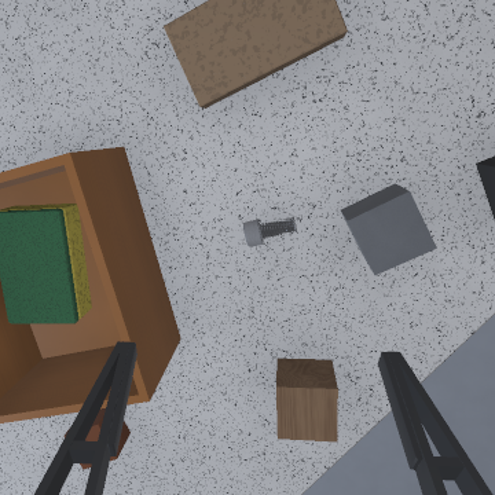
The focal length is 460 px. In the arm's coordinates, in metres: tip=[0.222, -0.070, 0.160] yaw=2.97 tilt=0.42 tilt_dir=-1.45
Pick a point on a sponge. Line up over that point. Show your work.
Sponge: at (41, 263)
Where the gripper would land: (275, 207)
Offset right in the image ≈ -0.167 m
Offset up in the image ≈ -0.044 m
Image right, in the arm's axes = (cos(yaw), sin(yaw)) = (cos(2.97), sin(2.97)) = (-0.985, 0.171)
Image up, in the arm's axes = (-sin(yaw), cos(yaw)) = (-0.171, -0.985)
Move = offset right * image right + offset up * image up = -0.167 * (-0.985, 0.171) + (-0.044) * (-0.171, -0.985) = (0.172, 0.015) m
Goal = tip + move = (0.222, -0.070) + (0.172, 0.015) = (0.394, -0.055) m
Distance to move = sqrt(0.172^2 + 0.015^2) = 0.173 m
Already lined up (within 0.02 m)? 0.173 >= 0.02, so no
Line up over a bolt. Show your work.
Bolt: at (266, 230)
Where the gripper would land: (275, 207)
Offset right in the image ≈ -0.006 m
Offset up in the image ≈ -0.014 m
Image right, in the arm's axes = (cos(yaw), sin(yaw)) = (cos(2.97), sin(2.97)) = (-0.985, 0.171)
Image up, in the arm's axes = (-sin(yaw), cos(yaw)) = (-0.171, -0.985)
Move = offset right * image right + offset up * image up = -0.006 * (-0.985, 0.171) + (-0.014) * (-0.171, -0.985) = (0.008, 0.013) m
Goal = tip + move = (0.222, -0.070) + (0.008, 0.013) = (0.230, -0.057) m
Distance to move = sqrt(0.008^2 + 0.013^2) = 0.015 m
Already lined up (within 0.02 m)? 0.015 < 0.02, so yes
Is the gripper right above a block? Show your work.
Block: at (388, 228)
Where the gripper would land: (275, 207)
Offset right in the image ≈ 0.071 m
Offset up in the image ≈ -0.003 m
Image right, in the arm's axes = (cos(yaw), sin(yaw)) = (cos(2.97), sin(2.97)) = (-0.985, 0.171)
Image up, in the arm's axes = (-sin(yaw), cos(yaw)) = (-0.171, -0.985)
Move = offset right * image right + offset up * image up = 0.071 * (-0.985, 0.171) + (-0.003) * (-0.171, -0.985) = (-0.069, 0.015) m
Goal = tip + move = (0.222, -0.070) + (-0.069, 0.015) = (0.153, -0.055) m
Distance to move = sqrt((-0.069)^2 + 0.015^2) = 0.071 m
Lined up (within 0.02 m)? 0.071 >= 0.02, so no
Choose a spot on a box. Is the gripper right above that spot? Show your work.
Box: at (249, 41)
Where the gripper would land: (275, 207)
Offset right in the image ≈ -0.022 m
Offset up in the image ≈ 0.107 m
Image right, in the arm's axes = (cos(yaw), sin(yaw)) = (cos(2.97), sin(2.97)) = (-0.985, 0.171)
Image up, in the arm's axes = (-sin(yaw), cos(yaw)) = (-0.171, -0.985)
Move = offset right * image right + offset up * image up = -0.022 * (-0.985, 0.171) + 0.107 * (-0.171, -0.985) = (0.003, -0.109) m
Goal = tip + move = (0.222, -0.070) + (0.003, -0.109) = (0.225, -0.179) m
Distance to move = sqrt(0.003^2 + (-0.109)^2) = 0.109 m
Lined up (within 0.02 m)? 0.109 >= 0.02, so no
